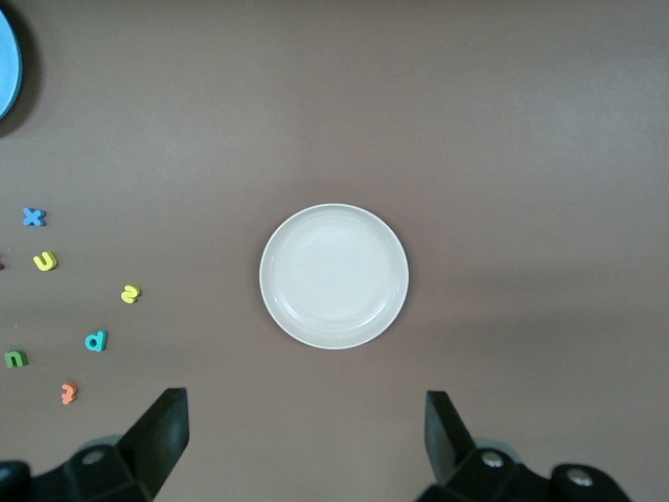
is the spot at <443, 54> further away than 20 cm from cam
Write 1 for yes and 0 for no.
1
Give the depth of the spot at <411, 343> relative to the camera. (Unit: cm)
The depth is 57 cm.
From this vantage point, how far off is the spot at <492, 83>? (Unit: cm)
Maybe 52 cm.
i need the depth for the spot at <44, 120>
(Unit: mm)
Estimated at 542 mm.
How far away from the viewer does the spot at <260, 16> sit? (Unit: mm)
Depth: 516 mm.
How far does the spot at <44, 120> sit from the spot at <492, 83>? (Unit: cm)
Just about 60 cm.
